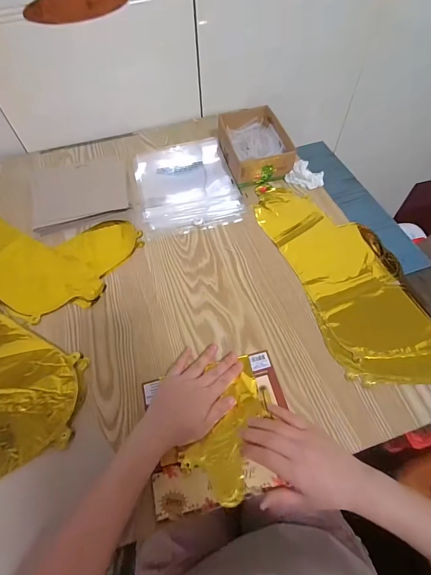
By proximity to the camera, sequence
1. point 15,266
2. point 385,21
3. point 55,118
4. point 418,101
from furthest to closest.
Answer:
point 418,101
point 385,21
point 55,118
point 15,266

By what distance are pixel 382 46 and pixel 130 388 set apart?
1.46 meters

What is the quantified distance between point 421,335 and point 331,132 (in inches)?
32.33

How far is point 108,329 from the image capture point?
1.695 feet

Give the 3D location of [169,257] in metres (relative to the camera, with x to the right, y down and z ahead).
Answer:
(-0.087, -0.059, 0.584)

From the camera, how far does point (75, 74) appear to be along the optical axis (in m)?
0.66

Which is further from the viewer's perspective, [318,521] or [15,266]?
[15,266]

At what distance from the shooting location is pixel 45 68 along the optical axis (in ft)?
2.05

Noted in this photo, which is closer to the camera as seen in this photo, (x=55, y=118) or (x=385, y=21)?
(x=55, y=118)

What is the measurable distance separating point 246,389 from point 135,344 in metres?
0.18

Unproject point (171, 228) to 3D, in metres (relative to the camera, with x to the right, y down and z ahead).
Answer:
(-0.088, -0.121, 0.619)

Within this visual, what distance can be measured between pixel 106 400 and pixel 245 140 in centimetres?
60.4

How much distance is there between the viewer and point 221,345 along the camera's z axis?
1.629 ft

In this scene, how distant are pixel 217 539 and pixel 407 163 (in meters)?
1.51

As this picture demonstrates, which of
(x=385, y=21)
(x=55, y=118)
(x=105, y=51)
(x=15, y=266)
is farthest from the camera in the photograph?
(x=385, y=21)

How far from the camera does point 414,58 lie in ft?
3.59

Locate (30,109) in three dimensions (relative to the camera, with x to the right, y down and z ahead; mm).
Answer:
(-429, -414, 682)

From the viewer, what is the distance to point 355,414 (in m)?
0.45

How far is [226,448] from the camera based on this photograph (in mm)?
428

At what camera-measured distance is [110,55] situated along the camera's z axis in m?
0.66

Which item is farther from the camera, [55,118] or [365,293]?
[55,118]

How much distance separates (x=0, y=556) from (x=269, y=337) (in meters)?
0.42

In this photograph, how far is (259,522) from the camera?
54.5 centimetres
